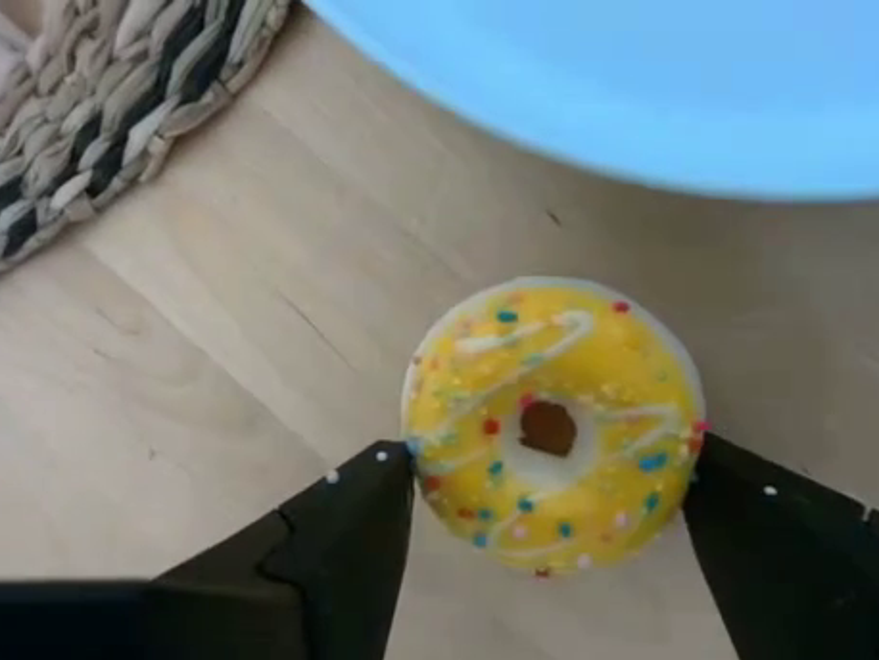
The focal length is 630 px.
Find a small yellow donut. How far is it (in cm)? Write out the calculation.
Position in the image: (555, 423)
Edges: (444, 317), (657, 530)
Size in pixels = √((657 - 444)² + (530 - 317)²) = 301 px
Physical size ≈ 4.5 cm
Depth = focal length · physical size / size in pixels = 630 · 4.5 / 301 = 9.4 cm
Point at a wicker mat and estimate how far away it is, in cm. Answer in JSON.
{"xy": [45, 133], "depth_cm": 11.4}
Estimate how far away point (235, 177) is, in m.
0.11
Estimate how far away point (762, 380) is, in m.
0.10
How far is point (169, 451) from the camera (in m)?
0.13
